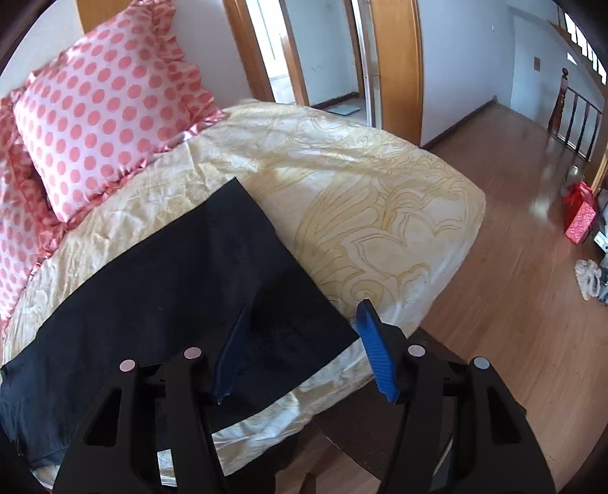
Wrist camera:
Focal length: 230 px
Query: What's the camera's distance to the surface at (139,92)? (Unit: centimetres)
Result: Roughly 26.4 centimetres.
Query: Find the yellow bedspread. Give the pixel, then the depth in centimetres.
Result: (361,183), 17.7 centimetres
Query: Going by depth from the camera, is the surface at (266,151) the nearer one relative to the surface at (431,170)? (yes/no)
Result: No.
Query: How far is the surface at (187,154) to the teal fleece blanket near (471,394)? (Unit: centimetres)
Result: I don't see a teal fleece blanket.
